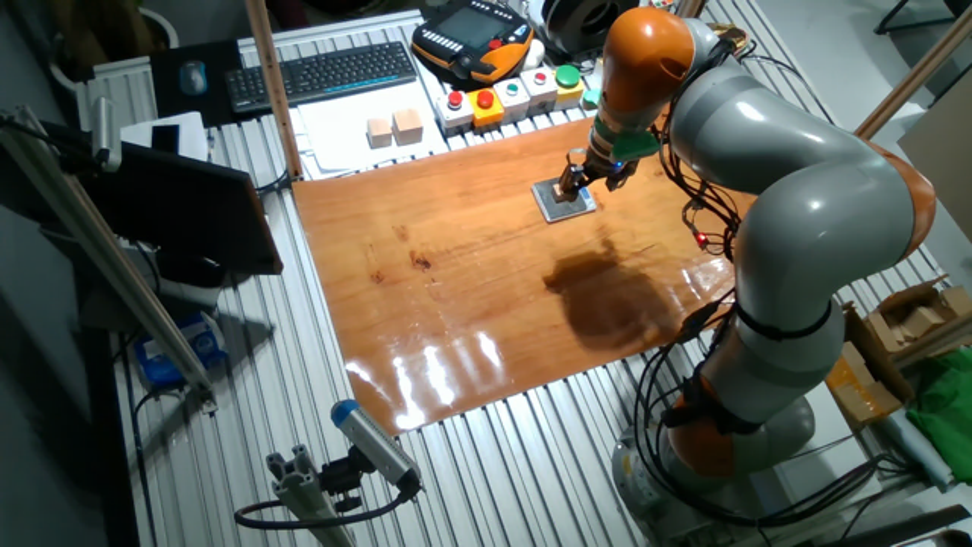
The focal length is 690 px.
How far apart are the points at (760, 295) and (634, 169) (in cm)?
56.9
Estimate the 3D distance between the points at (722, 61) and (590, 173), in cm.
33.7
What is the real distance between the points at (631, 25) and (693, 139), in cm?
20.7
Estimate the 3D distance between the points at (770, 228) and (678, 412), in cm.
35.6
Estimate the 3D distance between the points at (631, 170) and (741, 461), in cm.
57.3
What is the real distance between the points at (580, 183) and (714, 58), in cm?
34.9
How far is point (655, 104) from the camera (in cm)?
102.6
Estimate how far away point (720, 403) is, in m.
0.916
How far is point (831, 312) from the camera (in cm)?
79.2
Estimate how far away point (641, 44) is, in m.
0.946
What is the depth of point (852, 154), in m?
0.757
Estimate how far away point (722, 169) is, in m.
0.847
